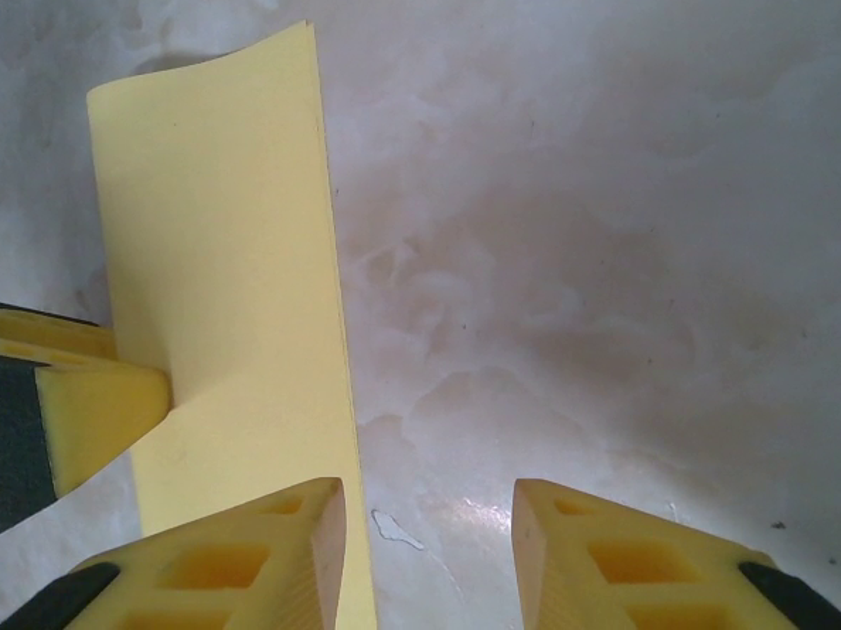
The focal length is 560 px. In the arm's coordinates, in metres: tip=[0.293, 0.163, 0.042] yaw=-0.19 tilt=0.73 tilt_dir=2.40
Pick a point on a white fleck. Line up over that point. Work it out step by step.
White fleck: pixel (387, 524)
Going straight down, the gripper lands at: (520, 450)
Offset right in the picture ≈ -0.038 m
Offset up in the picture ≈ -0.028 m
Picture right, in the arm's axes = (cos(yaw), sin(yaw)) = (cos(-0.19), sin(-0.19)) = (0.982, -0.189)
Picture up, in the arm's axes = (-sin(yaw), cos(yaw)) = (0.189, 0.982)
Move = offset right × picture right + offset up × picture up = -0.038 × (0.982, -0.189) + (-0.028) × (0.189, 0.982) = (-0.043, -0.020) m
Goal = tip + move = (0.293, 0.163) + (-0.043, -0.020) = (0.250, 0.143) m
Length of the move = √((-0.043)² + (-0.020)²) = 0.047 m
Lined up to begin with (within 0.02 m)? 0.047 ≥ 0.02, so no
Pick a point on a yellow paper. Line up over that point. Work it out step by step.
Yellow paper: pixel (210, 149)
Going straight down, the gripper lands at: (520, 450)
Offset right in the picture ≈ -0.105 m
Offset up in the picture ≈ 0.074 m
Picture right, in the arm's axes = (cos(yaw), sin(yaw)) = (cos(-0.19), sin(-0.19)) = (0.982, -0.189)
Picture up, in the arm's axes = (-sin(yaw), cos(yaw)) = (0.189, 0.982)
Move = offset right × picture right + offset up × picture up = -0.105 × (0.982, -0.189) + 0.074 × (0.189, 0.982) = (-0.089, 0.093) m
Goal = tip + move = (0.293, 0.163) + (-0.089, 0.093) = (0.204, 0.256) m
Length of the move = √((-0.089)² + 0.093²) = 0.129 m
Lined up to begin with (within 0.02 m)? 0.129 ≥ 0.02, so no
